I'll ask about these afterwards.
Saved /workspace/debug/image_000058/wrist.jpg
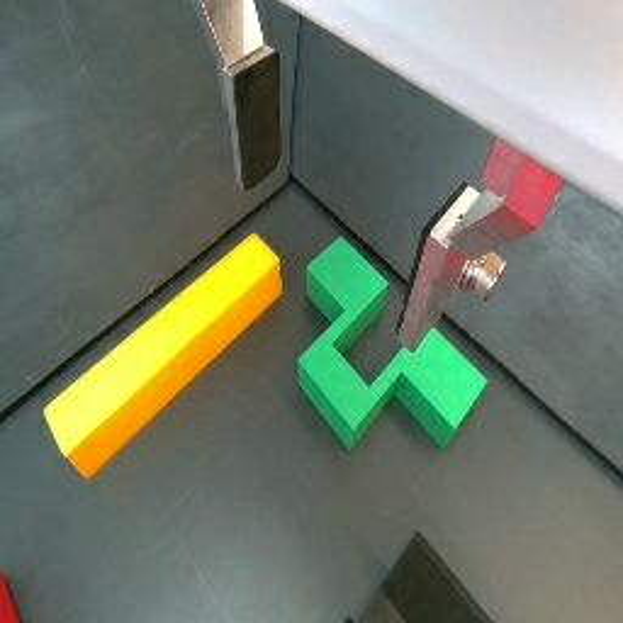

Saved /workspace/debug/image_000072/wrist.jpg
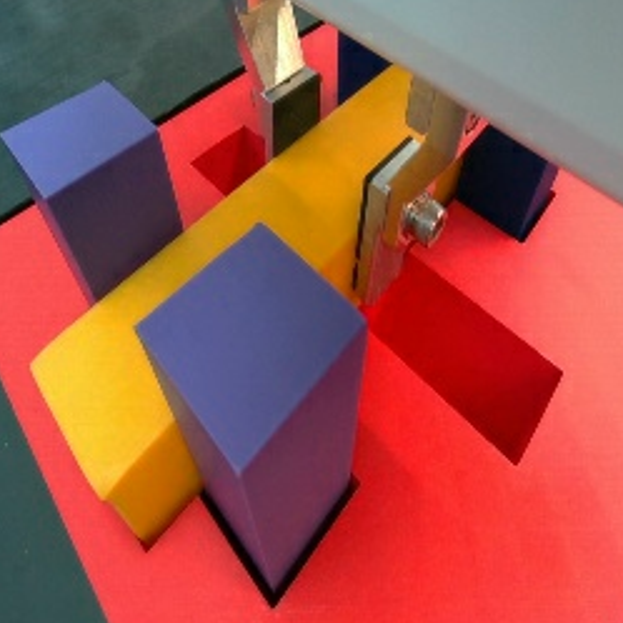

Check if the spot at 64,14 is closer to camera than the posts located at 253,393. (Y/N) N
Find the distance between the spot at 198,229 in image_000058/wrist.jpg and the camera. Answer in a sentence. From the lens, the spot at 198,229 in image_000058/wrist.jpg is about 38.2 centimeters away.
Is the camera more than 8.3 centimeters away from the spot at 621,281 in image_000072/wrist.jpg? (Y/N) Y
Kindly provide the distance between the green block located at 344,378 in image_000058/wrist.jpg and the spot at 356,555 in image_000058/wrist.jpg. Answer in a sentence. Between the green block located at 344,378 in image_000058/wrist.jpg and the spot at 356,555 in image_000058/wrist.jpg, the distance is 9.4 centimeters.
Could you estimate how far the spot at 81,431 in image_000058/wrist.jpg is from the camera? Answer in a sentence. Judging by eye, the spot at 81,431 in image_000058/wrist.jpg is 26.6 centimeters from the camera.
